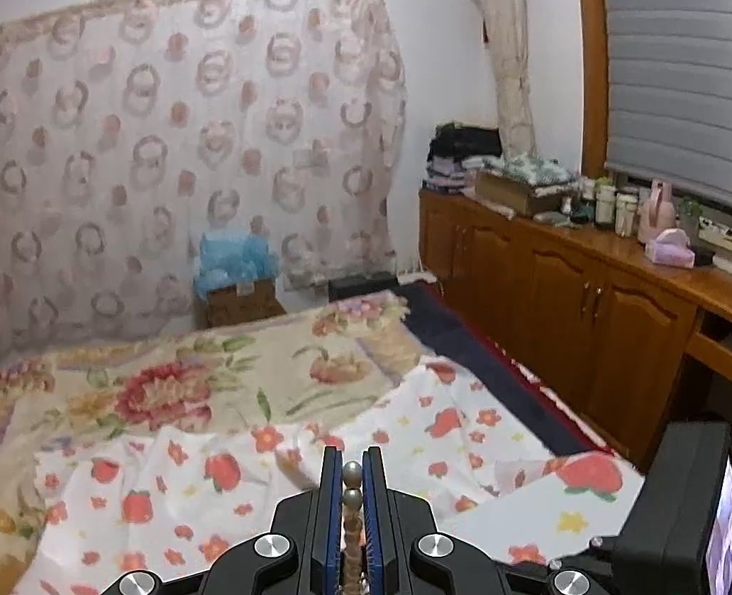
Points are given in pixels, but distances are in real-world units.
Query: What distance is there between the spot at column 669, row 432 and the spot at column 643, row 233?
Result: 1.52 metres
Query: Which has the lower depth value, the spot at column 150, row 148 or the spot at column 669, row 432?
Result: the spot at column 669, row 432
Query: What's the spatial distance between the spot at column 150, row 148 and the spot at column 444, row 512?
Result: 1.77 metres
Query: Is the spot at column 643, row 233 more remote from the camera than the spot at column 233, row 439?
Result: yes
